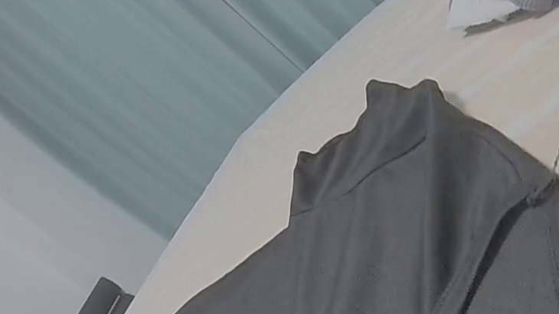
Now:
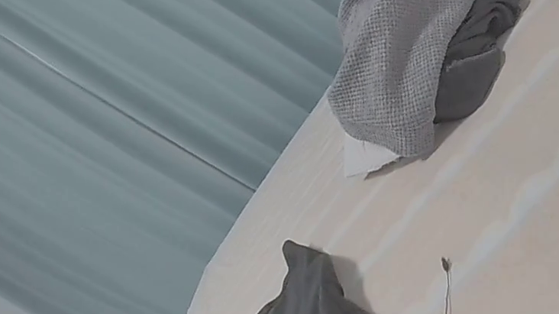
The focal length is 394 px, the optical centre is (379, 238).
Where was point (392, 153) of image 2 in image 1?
[511, 5]
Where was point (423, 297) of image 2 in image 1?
[538, 104]
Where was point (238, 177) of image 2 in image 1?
[292, 58]
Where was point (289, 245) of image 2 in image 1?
[373, 84]
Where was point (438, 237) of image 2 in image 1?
[555, 65]
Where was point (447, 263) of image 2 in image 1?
out of view
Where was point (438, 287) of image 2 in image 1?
[557, 95]
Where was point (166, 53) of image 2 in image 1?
out of view
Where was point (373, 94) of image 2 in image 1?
out of view
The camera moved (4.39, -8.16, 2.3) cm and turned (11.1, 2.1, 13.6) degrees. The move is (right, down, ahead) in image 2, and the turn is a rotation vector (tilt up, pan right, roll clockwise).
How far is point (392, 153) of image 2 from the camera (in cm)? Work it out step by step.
In image 1: (511, 5)
Lens distortion: too large to triangulate
Estimated depth ≈ 29.2 cm
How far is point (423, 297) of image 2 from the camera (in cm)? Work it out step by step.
In image 1: (538, 104)
Lens distortion: too large to triangulate
Estimated depth ≈ 19.8 cm
